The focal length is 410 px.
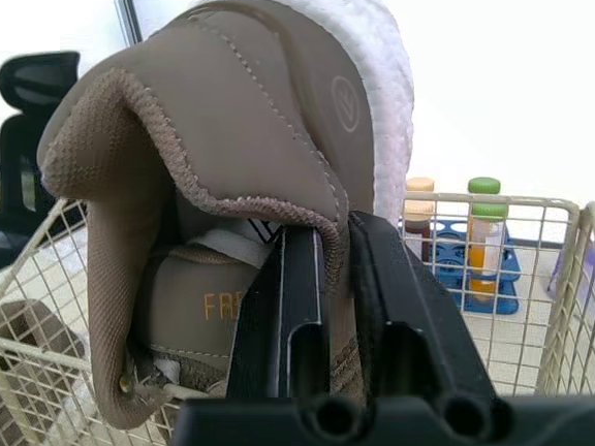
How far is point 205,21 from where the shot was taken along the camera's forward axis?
96 mm

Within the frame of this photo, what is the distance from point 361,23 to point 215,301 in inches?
3.65

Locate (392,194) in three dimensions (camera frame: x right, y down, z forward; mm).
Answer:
(30, -9, 128)

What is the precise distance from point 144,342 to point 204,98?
7.1 cm

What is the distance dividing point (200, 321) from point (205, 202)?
0.151 ft

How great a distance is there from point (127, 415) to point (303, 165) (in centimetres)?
8.0

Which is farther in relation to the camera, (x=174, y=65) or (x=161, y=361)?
(x=161, y=361)

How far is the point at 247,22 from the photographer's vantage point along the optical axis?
0.10 m

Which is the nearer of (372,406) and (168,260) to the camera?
(372,406)

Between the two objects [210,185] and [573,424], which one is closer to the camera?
[573,424]

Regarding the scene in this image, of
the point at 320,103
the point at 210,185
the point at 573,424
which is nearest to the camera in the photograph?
the point at 573,424

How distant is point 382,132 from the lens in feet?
0.40

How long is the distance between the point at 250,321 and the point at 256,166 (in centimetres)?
3.0

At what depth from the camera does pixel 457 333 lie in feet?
0.21

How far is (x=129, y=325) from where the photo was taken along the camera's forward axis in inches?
4.18

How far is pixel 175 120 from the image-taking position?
0.07m

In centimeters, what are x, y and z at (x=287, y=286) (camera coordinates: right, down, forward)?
(-0.2, 1.1, 6.7)

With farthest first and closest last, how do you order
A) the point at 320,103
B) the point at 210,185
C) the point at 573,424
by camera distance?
the point at 320,103 → the point at 210,185 → the point at 573,424

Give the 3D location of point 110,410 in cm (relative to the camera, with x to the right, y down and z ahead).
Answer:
(-4.8, 4.8, 10.2)

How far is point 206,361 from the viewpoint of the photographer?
4.11 inches

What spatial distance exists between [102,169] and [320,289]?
0.05m

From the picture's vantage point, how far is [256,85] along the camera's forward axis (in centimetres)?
8.6

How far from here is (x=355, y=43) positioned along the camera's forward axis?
0.388 feet
